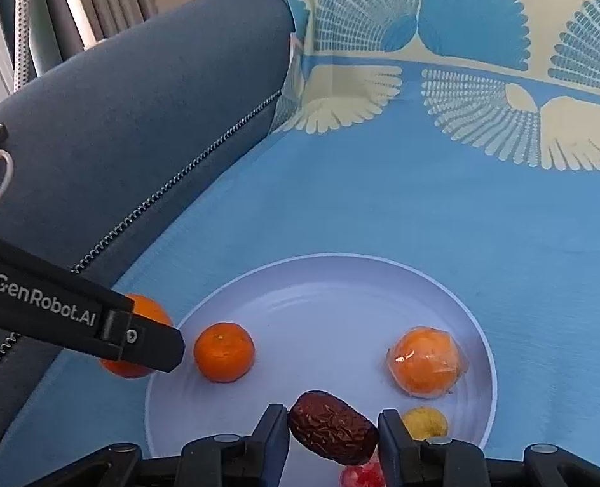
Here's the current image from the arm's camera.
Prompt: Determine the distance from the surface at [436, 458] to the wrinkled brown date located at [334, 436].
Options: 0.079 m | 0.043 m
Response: 0.043 m

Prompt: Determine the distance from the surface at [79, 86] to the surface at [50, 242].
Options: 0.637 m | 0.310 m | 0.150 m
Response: 0.150 m

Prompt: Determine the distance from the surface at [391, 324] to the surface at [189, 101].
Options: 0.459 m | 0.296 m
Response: 0.296 m

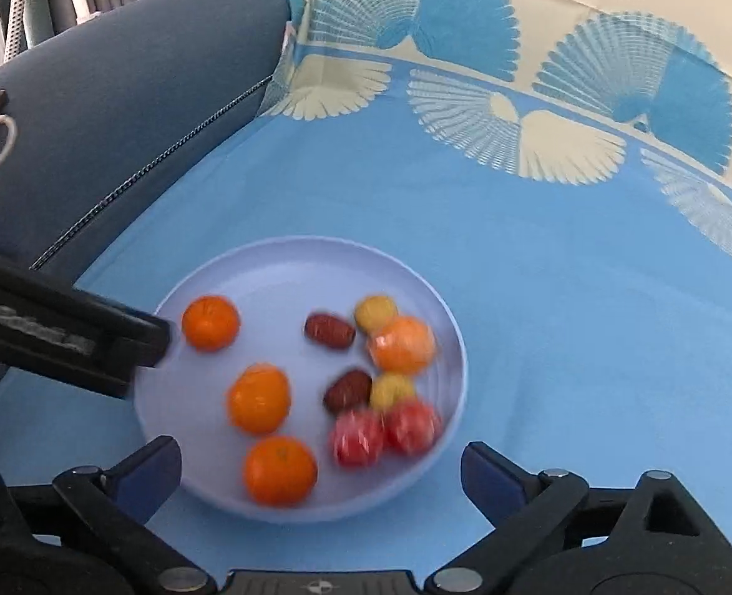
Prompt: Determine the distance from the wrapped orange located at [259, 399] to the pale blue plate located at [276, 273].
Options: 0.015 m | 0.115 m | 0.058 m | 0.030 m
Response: 0.115 m

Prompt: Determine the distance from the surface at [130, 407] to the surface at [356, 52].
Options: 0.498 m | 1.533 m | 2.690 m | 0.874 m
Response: 0.498 m

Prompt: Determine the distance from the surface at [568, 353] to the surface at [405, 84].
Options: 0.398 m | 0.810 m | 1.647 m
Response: 0.398 m

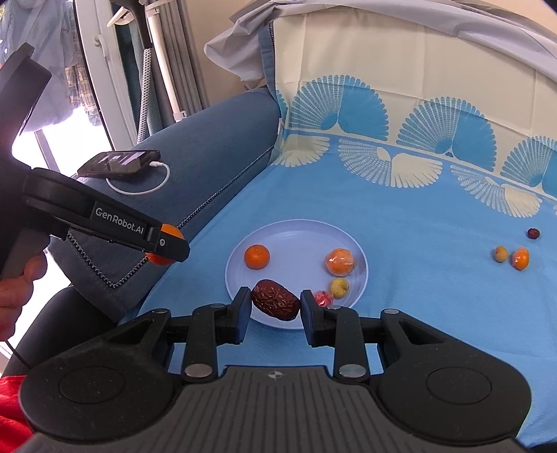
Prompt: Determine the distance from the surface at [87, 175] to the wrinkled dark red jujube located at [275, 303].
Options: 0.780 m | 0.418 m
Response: 0.418 m

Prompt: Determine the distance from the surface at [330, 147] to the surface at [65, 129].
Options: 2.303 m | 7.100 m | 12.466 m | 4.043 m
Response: 2.303 m

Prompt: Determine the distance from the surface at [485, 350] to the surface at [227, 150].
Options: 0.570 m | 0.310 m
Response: 0.570 m

